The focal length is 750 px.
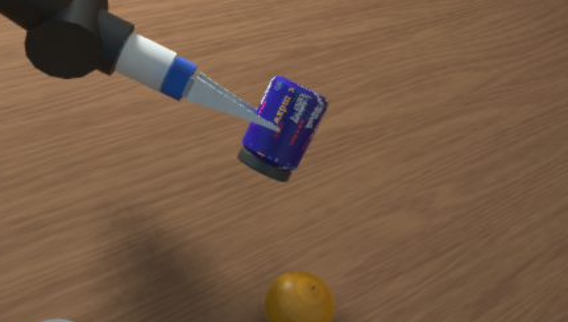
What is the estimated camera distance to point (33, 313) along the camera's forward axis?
79.4 centimetres

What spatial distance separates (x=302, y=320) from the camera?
2.780 feet

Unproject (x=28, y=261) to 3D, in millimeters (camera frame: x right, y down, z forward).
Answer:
(-286, 113, 829)

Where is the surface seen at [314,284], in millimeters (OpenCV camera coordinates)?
(33, 137, 854)

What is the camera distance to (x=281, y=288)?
862mm

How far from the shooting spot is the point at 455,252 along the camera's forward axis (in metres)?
1.096

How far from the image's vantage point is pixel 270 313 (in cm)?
86.4

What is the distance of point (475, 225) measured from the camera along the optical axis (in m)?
1.151

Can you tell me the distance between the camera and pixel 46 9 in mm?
787

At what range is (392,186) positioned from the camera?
113.7 cm

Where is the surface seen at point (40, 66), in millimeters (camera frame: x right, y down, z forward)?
(-280, -108, 836)

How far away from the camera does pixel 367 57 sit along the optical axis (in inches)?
52.54
